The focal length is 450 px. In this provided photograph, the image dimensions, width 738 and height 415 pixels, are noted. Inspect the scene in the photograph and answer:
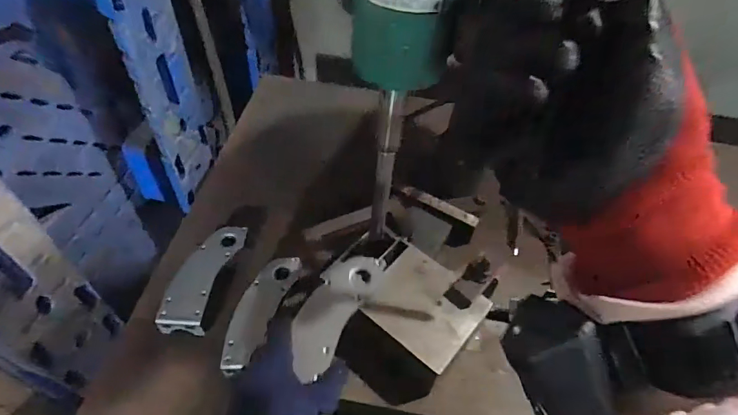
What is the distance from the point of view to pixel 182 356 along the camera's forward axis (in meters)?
0.62

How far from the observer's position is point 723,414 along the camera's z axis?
0.549 ft

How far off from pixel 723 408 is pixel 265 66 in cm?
123.2

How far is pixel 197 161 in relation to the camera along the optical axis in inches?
40.05

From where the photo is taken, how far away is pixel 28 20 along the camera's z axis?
681 millimetres

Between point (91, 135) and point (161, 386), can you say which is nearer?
point (161, 386)

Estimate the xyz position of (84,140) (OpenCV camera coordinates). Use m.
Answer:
(-0.531, -0.125, 0.846)

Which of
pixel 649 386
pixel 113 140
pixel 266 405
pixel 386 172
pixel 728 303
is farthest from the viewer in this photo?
pixel 113 140

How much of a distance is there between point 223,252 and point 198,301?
3.42 inches

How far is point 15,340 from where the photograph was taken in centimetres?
64.3

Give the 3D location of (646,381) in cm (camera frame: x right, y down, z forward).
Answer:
(11.4, 7.2, 18.4)

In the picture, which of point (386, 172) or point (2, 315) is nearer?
point (386, 172)

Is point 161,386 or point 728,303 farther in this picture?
point 161,386

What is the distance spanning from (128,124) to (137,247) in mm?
281

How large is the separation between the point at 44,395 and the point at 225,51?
0.87 metres

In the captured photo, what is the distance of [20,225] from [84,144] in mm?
278

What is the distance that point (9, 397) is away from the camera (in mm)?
855

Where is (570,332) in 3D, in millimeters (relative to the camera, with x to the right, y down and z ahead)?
(86, 53, 191)

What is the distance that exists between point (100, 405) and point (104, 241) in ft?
1.55

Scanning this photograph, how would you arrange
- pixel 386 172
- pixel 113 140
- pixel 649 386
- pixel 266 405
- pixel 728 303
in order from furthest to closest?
pixel 113 140 > pixel 386 172 > pixel 266 405 > pixel 649 386 > pixel 728 303

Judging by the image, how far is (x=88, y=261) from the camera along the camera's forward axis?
0.91 meters

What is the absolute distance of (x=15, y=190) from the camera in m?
0.73

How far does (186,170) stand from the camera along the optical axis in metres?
0.98
